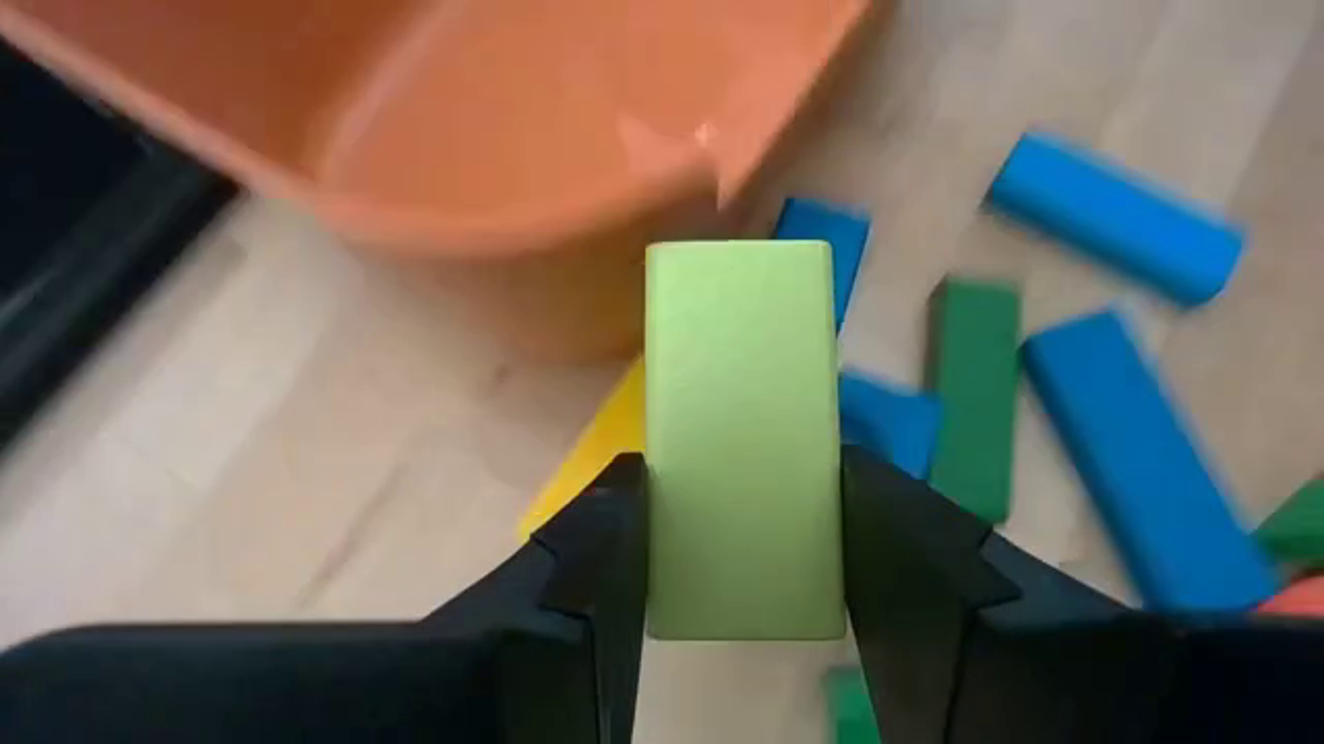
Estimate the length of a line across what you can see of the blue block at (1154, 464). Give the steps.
Actual size ≈ 3.2 cm
Endpoints: (1093, 497), (1194, 444)
Apparent size = sqrt((1194 - 1093)^2 + (497 - 444)^2) = 114 px
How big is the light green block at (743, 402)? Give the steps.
Actual size ≈ 5.9 cm
Endpoints: (741, 242), (746, 638)
Apparent size = sqrt((746 - 741)^2 + (638 - 242)^2) = 396 px
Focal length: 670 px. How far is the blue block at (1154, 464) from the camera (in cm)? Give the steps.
Depth = focal length * actual size / apparent size = 670 * 3.2 / 114 = 18.8 cm
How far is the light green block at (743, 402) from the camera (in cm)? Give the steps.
Depth = focal length * actual size / apparent size = 670 * 5.9 / 396 = 10.0 cm
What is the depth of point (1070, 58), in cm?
25.0
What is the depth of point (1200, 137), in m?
0.238
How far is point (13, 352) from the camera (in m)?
0.217
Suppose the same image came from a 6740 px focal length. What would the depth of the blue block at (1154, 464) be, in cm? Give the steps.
Depth = focal length * actual size / apparent size = 6740 * 3.2 / 114 = 189.2 cm
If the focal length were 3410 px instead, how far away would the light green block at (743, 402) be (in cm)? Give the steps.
Depth = focal length * actual size / apparent size = 3410 * 5.9 / 396 = 50.8 cm
